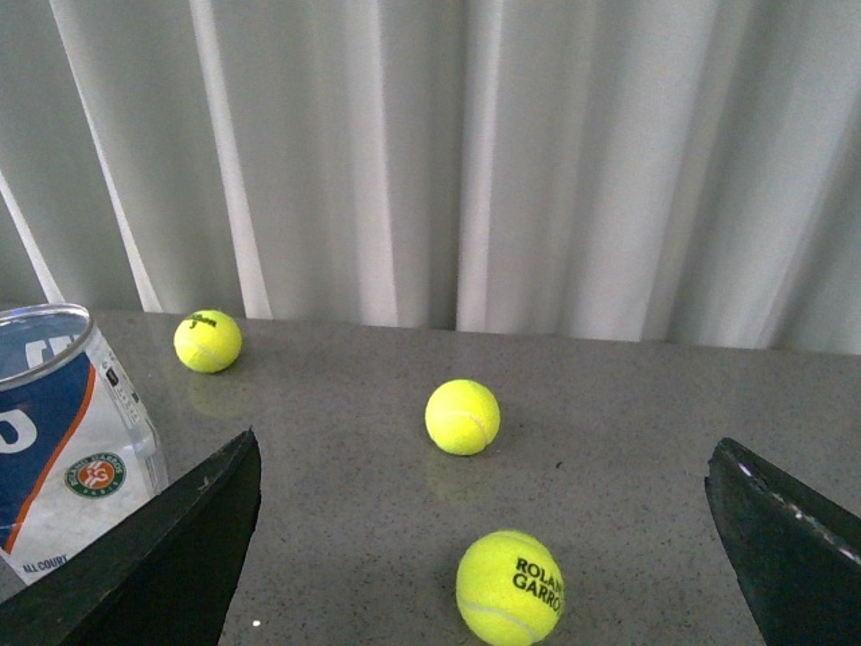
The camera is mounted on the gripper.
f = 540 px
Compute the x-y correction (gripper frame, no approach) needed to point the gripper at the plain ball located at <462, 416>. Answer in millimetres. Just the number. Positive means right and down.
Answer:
(18, 229)
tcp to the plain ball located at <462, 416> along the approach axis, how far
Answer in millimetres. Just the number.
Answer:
290
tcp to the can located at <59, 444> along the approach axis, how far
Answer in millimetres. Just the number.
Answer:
102
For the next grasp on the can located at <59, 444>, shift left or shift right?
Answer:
left
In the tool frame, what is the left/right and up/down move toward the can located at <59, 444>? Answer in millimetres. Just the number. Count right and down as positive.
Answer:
(-173, 93)
